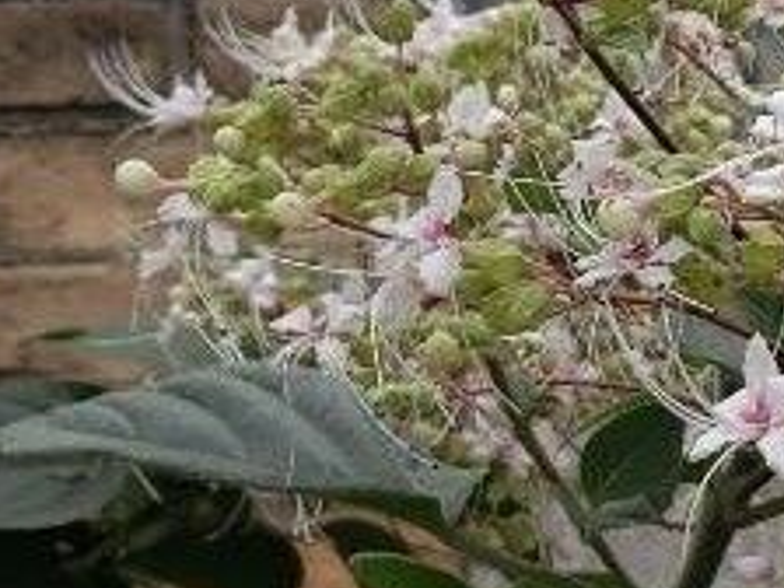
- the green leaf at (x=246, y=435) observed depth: 1.3 metres.
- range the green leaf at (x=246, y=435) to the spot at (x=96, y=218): 0.8 metres.
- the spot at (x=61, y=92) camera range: 2.1 metres.
